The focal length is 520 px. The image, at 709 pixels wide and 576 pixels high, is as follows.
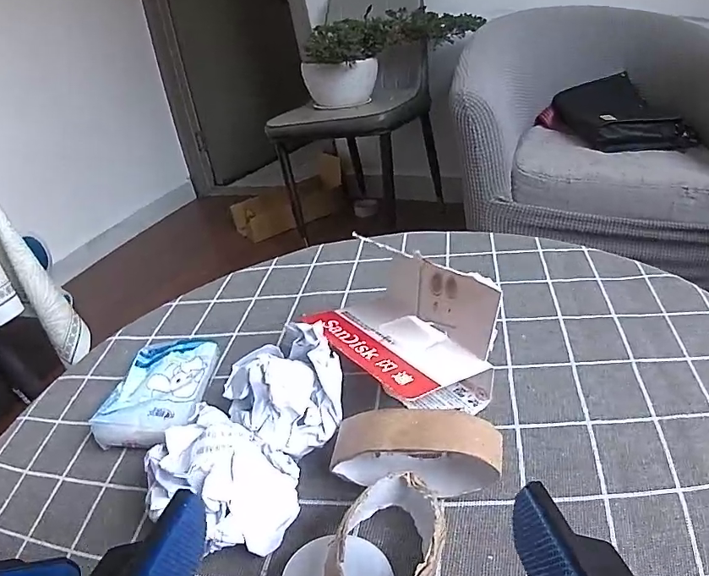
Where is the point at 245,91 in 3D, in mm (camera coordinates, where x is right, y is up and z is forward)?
(-570, 1049, 2579)

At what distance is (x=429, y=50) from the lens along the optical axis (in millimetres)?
1486

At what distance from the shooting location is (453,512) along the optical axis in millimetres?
182

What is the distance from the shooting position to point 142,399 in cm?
25.8

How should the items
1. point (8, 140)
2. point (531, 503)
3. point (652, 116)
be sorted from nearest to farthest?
point (531, 503)
point (652, 116)
point (8, 140)

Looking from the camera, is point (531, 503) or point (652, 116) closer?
point (531, 503)

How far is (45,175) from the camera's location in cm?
180.0

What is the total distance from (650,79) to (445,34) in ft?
1.846

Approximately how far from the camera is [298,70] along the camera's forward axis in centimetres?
283.2

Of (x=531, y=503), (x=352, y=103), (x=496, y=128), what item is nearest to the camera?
(x=531, y=503)

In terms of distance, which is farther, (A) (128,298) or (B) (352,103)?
(A) (128,298)

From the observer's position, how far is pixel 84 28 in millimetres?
1805

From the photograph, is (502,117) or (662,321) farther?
(502,117)

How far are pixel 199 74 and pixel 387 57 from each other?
1262mm

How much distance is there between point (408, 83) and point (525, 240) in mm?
1273

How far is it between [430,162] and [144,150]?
4.408 ft

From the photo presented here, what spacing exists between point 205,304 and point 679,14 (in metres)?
1.465

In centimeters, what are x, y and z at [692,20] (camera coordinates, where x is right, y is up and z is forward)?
(91.4, 77.3, 107.0)

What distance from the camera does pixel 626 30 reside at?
1.131 meters

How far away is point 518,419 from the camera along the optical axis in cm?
21.7

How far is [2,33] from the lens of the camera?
149.9 centimetres

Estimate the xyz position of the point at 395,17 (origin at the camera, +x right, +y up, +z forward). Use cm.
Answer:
(11.4, 78.8, 135.7)

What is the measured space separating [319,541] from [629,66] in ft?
4.656
